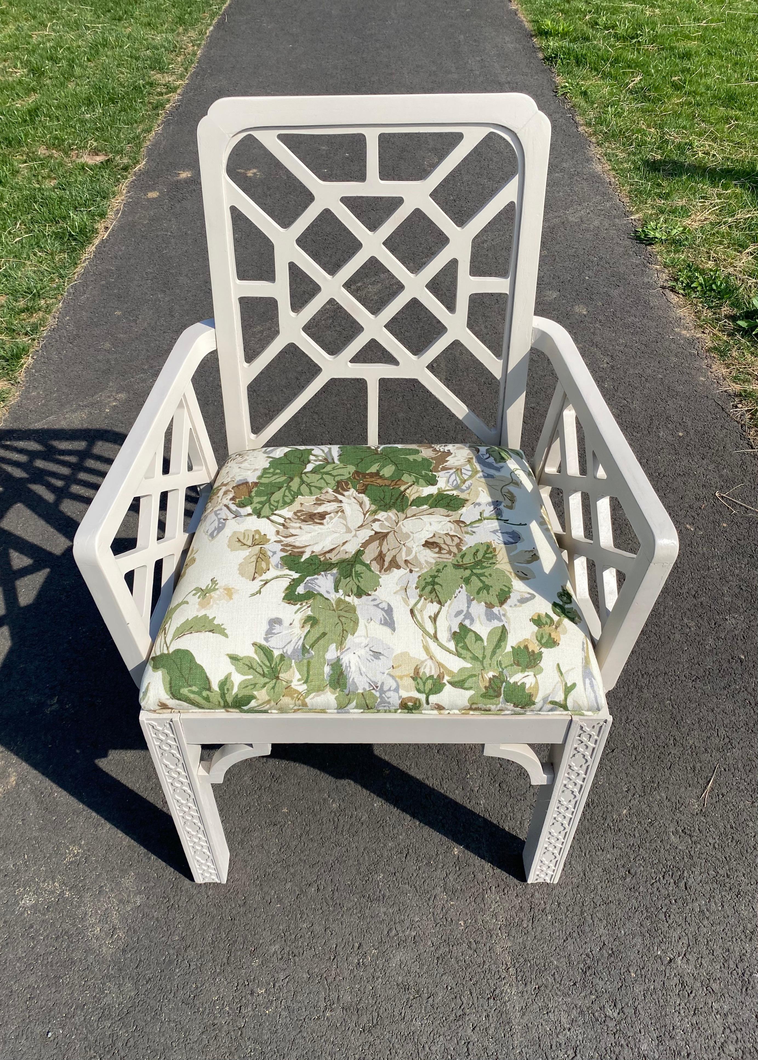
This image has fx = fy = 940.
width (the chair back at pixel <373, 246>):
498 millimetres
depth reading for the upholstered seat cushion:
1157 millimetres
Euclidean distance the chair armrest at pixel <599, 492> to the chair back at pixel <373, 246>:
488 millimetres
